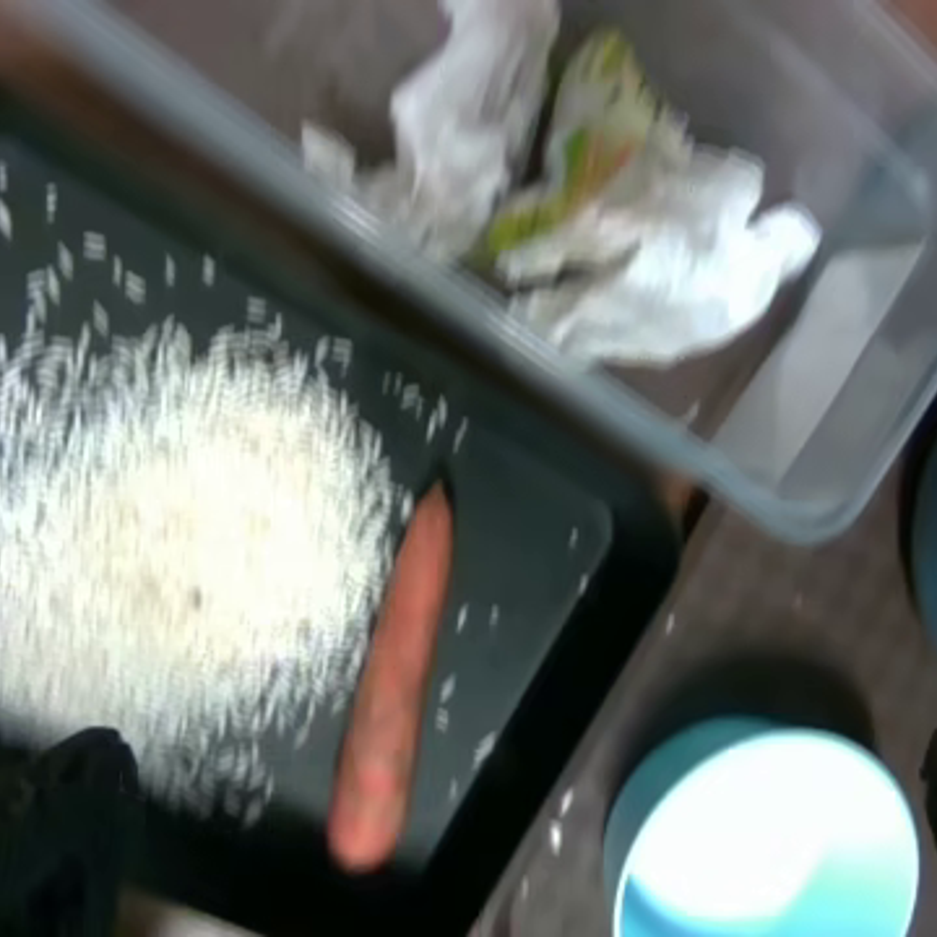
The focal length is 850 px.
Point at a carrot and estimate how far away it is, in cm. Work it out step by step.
Location: (378, 750)
Edges: (358, 869), (425, 498)
Size in the image = sqrt((425 - 358)**2 + (869 - 498)**2) = 377 px
Physical size ~ 12.7 cm
Depth = focal length * physical size / size in the image = 850 * 12.7 / 377 = 28.6 cm
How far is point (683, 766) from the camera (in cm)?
29.6
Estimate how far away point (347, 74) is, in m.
0.28
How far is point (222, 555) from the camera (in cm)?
28.4
